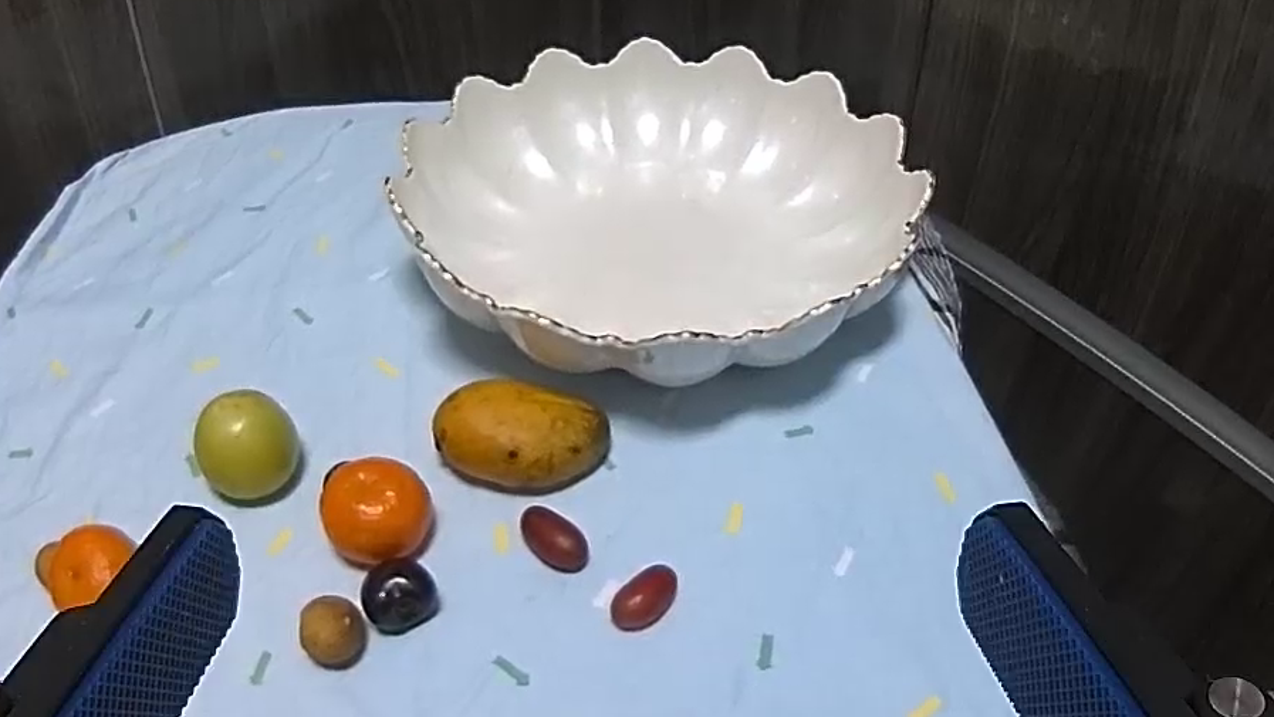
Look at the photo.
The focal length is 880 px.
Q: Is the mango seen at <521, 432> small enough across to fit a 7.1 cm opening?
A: yes
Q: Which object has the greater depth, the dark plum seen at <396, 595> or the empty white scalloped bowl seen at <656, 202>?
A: empty white scalloped bowl
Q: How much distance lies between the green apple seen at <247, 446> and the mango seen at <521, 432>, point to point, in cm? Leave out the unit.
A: 11.8
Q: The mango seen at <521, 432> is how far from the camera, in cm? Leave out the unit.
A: 35.8
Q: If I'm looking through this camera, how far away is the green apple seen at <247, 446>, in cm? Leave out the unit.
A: 34.6
